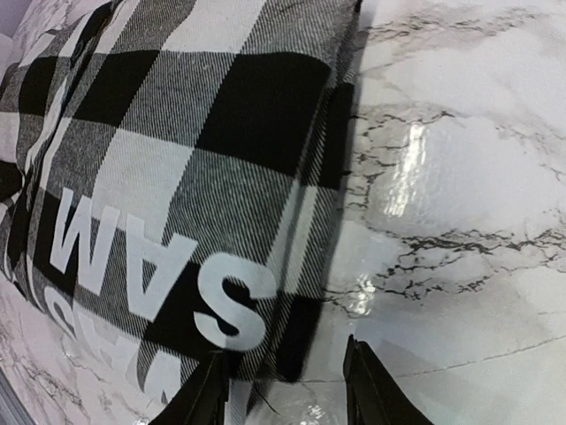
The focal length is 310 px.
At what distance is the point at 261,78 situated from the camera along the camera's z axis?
9.6 cm

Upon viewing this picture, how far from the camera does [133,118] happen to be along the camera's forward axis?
113mm

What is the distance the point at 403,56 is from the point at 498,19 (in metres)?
0.054

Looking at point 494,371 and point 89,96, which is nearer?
point 494,371

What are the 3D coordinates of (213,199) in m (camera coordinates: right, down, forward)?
(-0.020, -0.003, 0.095)

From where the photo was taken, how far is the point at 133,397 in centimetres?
14.5

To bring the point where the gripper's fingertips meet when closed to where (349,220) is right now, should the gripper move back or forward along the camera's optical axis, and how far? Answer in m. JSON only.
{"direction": "forward", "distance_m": 0.018}

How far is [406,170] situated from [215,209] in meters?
0.070

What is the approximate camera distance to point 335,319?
0.110m

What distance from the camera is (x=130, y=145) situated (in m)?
0.111

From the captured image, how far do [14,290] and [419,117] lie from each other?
35.8 cm

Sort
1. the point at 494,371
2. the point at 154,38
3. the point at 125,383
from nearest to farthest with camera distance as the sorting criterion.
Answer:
the point at 494,371 < the point at 154,38 < the point at 125,383

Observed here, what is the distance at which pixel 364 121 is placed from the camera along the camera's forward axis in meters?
0.113

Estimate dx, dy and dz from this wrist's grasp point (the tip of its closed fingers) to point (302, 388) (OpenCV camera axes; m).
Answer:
(0.010, 0.021, 0.017)

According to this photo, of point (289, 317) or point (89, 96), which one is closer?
point (289, 317)

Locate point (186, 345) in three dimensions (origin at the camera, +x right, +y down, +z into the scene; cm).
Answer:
(-3.1, 4.7, 9.5)

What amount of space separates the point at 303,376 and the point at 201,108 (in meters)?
0.110

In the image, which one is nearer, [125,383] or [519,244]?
[519,244]

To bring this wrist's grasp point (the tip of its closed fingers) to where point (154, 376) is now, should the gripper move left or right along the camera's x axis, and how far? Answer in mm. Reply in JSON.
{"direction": "left", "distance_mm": 49}

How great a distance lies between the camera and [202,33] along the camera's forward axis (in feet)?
0.353

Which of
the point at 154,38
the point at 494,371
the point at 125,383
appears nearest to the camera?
the point at 494,371

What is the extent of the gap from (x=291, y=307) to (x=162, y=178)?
6.4 centimetres

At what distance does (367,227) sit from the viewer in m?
0.109

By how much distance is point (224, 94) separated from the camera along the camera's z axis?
9.9 centimetres

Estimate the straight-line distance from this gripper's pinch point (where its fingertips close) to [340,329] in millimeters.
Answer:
28

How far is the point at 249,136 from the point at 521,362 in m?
0.130

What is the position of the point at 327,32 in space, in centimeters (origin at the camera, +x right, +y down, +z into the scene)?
(1.8, -6.1, 9.2)
